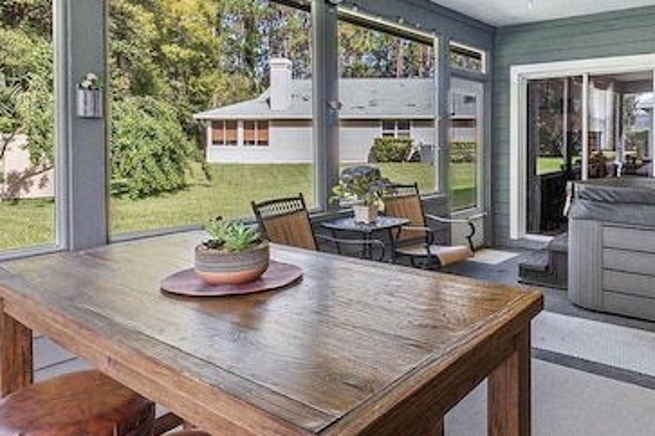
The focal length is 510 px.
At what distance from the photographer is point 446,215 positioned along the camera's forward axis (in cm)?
552

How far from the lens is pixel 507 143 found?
6.01 meters

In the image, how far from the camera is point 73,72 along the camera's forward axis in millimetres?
2805

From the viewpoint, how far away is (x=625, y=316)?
371 cm

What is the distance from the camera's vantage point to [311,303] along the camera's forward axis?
1464 mm

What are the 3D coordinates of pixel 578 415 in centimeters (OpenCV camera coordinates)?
(125, 97, 251)

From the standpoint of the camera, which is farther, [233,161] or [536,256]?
[536,256]

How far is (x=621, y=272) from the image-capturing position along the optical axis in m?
3.66

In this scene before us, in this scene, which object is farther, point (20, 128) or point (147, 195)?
point (147, 195)

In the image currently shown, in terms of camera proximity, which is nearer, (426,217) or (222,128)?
(222,128)

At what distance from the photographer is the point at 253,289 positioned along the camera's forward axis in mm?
1586

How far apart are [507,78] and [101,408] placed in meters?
5.70

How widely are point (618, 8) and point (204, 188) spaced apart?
4.60 meters

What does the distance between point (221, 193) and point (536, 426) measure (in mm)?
2458

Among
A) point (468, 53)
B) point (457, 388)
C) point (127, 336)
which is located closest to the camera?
point (457, 388)

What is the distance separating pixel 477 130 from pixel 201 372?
549 cm

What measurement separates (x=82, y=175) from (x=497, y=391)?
7.98 feet

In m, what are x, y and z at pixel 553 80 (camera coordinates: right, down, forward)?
(2.73, -1.66, 5.67)

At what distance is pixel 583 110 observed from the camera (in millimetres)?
5493

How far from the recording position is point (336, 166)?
431 centimetres

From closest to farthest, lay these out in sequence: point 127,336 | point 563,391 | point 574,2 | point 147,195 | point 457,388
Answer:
point 457,388 → point 127,336 → point 563,391 → point 147,195 → point 574,2

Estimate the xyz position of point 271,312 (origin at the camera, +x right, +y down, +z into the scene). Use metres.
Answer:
(-0.13, 0.24, 1.40)

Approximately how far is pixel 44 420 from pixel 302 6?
3.40 meters
